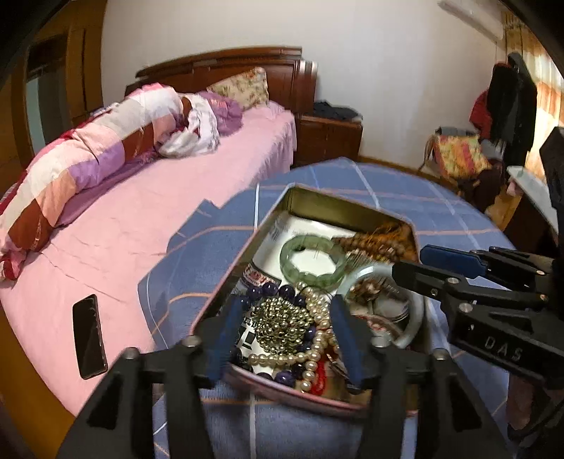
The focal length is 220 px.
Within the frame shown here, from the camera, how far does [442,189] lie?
381 millimetres

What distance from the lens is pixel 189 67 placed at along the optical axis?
1.354m

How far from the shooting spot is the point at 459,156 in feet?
3.320

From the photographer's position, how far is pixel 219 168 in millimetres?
691

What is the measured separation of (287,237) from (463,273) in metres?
0.175

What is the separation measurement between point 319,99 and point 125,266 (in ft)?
6.427

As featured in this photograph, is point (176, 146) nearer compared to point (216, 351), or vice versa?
point (216, 351)

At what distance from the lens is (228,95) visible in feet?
4.300

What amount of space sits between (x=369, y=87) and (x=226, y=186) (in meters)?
1.762

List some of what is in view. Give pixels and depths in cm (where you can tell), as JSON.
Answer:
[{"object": "pearl strand", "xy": [317, 318]}, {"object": "dark phone", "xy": [90, 335]}, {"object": "pink bed", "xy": [141, 219], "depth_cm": 46.9}, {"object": "white bangle", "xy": [418, 318]}, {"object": "green bangle", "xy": [312, 260]}, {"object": "open tin box", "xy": [338, 201], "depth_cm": 23.2}]

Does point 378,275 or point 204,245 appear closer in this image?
point 378,275

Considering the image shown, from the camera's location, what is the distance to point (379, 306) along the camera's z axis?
0.165 metres

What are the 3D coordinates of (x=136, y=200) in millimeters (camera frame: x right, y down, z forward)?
(-437, -129, 530)

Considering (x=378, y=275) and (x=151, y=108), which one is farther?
(x=151, y=108)

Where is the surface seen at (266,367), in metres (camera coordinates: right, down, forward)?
(-0.012, 0.084, 0.132)

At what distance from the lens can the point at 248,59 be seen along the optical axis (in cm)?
131.1

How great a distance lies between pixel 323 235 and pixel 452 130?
67.86 inches

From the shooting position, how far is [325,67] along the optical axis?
4.607 feet
